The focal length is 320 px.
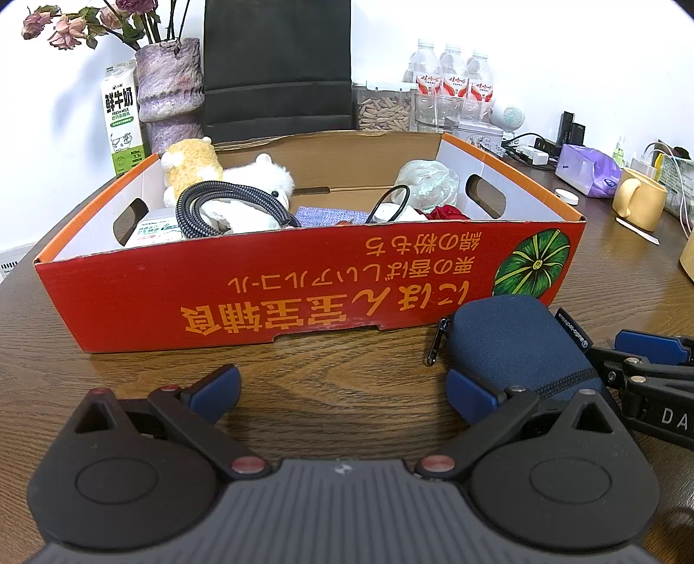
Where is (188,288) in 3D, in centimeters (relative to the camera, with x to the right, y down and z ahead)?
(-7.3, -0.1, 14.0)

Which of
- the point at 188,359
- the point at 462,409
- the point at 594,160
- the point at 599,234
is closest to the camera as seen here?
the point at 462,409

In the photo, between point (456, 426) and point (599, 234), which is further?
point (599, 234)

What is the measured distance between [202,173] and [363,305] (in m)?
0.190

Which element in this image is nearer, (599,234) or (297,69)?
(599,234)

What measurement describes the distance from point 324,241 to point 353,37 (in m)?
0.598

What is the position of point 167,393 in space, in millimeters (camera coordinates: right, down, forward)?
(-57, 33, 89)

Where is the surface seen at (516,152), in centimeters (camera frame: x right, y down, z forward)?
(36.2, -29.1, 56.9)

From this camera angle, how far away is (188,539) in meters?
0.035

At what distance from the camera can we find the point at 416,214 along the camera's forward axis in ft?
0.703

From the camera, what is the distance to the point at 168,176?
0.863ft

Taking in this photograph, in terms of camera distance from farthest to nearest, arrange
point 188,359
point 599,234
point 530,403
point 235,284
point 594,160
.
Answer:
point 594,160
point 599,234
point 188,359
point 235,284
point 530,403

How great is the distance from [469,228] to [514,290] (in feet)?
0.209

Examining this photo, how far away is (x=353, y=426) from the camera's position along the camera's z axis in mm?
139

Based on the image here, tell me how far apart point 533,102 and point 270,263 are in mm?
796

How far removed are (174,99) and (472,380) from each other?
1.953 feet

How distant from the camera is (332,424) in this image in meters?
0.139

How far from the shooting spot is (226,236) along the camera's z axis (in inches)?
4.99

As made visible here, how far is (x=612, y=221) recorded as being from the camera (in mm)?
351

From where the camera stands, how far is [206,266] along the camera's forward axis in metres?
0.134

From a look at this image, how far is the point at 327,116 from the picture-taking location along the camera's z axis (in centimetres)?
49.6

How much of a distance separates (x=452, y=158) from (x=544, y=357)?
25.7 centimetres

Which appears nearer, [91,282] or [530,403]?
[530,403]
